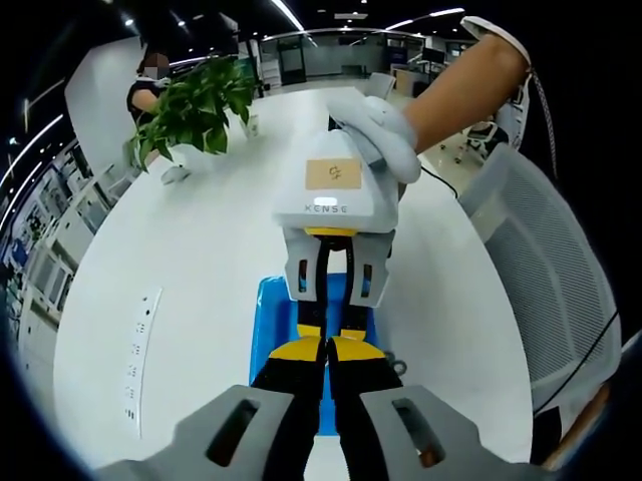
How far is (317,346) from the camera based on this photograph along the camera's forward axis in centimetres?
9.9

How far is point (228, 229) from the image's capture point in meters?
0.370

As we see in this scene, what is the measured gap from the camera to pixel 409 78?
3456 mm

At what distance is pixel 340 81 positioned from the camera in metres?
4.756

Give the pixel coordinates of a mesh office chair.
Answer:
(547, 265)

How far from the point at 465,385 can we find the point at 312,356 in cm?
22.6

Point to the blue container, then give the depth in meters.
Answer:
[269, 314], 0.229 meters

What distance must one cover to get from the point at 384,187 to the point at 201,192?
1.692 feet

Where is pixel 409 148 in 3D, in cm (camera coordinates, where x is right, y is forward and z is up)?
(3.9, 8.6, 4.3)

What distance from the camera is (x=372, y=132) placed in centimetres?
8.7

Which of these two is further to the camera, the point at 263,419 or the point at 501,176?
the point at 501,176

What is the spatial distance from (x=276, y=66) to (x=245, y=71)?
5.351 metres

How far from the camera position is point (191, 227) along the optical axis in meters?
0.386

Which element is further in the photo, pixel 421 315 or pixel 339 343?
pixel 421 315

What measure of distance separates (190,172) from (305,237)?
630 millimetres

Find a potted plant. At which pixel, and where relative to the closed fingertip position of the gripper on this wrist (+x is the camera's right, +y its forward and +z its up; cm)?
(192,109), offset (-30.7, 22.7, 36.0)

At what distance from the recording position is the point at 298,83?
5.197 m

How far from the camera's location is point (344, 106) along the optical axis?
0.290 ft

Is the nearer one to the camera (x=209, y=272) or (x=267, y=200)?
(x=209, y=272)

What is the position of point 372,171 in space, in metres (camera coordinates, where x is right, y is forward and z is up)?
(0.023, 0.100, 0.035)

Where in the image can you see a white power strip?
(136, 346)
